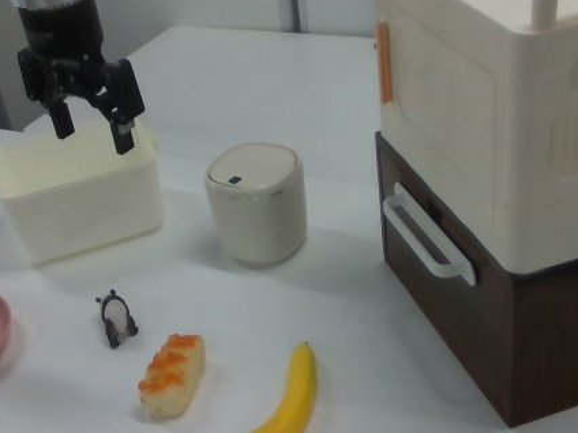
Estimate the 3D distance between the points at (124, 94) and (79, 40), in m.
0.068
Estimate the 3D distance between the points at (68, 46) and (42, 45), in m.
0.026
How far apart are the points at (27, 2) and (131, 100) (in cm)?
13.8
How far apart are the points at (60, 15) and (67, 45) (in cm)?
3.0
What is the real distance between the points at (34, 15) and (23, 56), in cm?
8.7
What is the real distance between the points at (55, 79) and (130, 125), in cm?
9.0
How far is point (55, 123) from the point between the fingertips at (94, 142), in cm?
5.0
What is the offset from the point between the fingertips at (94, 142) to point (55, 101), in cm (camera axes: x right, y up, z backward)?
-4.3, 4.5, 0.2
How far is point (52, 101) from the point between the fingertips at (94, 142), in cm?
6.2
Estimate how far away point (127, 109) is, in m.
0.836
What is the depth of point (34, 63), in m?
0.889
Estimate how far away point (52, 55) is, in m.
0.815
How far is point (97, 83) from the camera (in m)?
0.846
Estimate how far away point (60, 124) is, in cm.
92.2
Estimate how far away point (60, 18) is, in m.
0.795
